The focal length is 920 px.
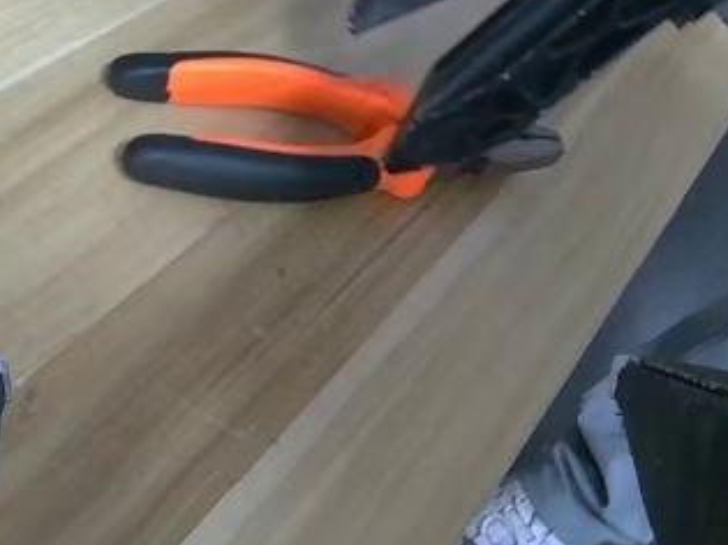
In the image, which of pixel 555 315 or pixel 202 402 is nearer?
pixel 202 402

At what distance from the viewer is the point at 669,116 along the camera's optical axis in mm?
399

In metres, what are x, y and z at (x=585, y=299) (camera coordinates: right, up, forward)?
(0.072, -0.009, 0.314)

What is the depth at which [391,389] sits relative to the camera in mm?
264

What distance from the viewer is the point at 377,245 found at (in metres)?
0.295

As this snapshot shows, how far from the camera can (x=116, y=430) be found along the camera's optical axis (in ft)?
0.737

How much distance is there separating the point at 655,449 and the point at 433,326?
0.180 meters

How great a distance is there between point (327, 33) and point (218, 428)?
176mm

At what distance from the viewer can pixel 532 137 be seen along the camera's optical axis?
31.5 cm

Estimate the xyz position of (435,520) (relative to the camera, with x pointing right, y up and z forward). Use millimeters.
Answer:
(18, -66, 245)

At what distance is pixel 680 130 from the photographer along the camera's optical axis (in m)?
0.395

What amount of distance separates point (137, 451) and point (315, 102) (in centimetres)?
13.9

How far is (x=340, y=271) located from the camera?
283mm

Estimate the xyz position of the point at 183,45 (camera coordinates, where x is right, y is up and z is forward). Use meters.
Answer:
(-0.064, 0.080, 0.319)

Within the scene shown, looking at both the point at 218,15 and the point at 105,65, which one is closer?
the point at 105,65

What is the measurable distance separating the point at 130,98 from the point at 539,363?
0.154 meters

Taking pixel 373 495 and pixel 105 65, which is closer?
pixel 373 495

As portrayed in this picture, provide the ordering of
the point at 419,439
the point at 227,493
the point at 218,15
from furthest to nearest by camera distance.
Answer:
the point at 218,15 → the point at 419,439 → the point at 227,493

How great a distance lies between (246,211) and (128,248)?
41mm

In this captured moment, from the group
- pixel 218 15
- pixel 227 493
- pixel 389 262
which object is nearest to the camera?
pixel 227 493

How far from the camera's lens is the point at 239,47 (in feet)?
1.077

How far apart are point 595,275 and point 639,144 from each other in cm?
8.2

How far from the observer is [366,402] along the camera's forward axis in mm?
258
